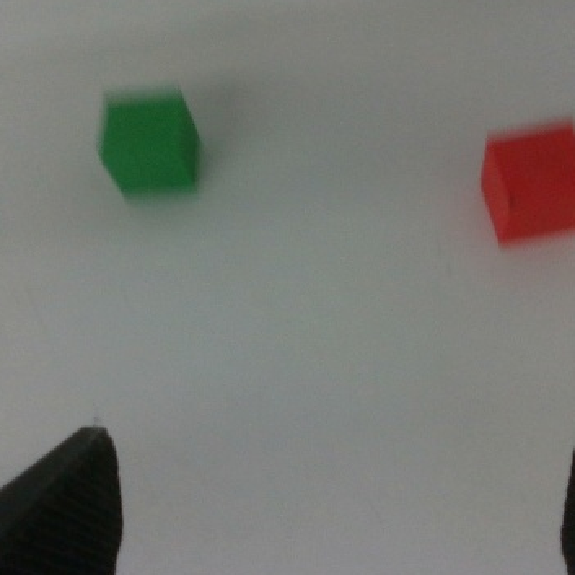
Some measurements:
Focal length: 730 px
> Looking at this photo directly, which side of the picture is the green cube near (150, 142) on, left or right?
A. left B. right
A
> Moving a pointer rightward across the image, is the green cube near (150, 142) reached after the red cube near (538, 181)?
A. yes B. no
B
